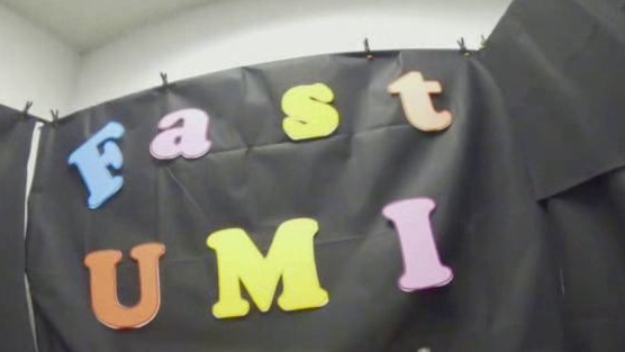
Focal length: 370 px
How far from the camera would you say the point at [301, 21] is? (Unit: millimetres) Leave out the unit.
1948
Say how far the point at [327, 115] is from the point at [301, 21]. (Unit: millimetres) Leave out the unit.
1011
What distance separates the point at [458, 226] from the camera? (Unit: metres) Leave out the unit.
1.057
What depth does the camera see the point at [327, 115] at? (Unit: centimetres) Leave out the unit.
132.4
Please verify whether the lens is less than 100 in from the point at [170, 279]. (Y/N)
Y
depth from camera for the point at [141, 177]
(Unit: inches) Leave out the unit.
50.1
